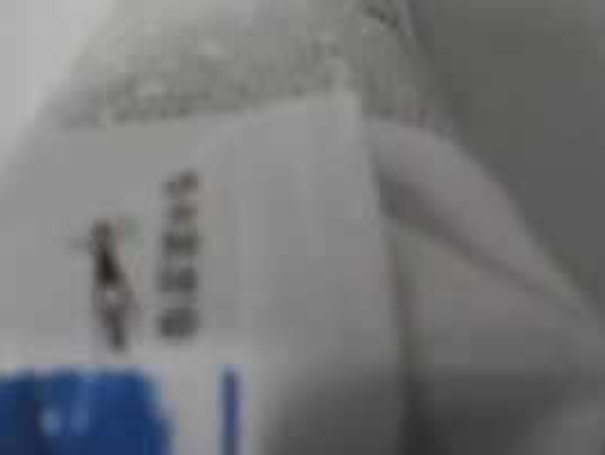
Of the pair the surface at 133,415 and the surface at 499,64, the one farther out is the surface at 499,64.
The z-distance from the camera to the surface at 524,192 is 16.3 centimetres.
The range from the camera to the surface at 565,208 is 16.4 centimetres.
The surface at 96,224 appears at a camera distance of 7.3 centimetres.
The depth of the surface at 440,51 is 15.5 centimetres.
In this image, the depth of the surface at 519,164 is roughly 16.1 centimetres.
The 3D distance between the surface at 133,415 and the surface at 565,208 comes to 11.5 centimetres.
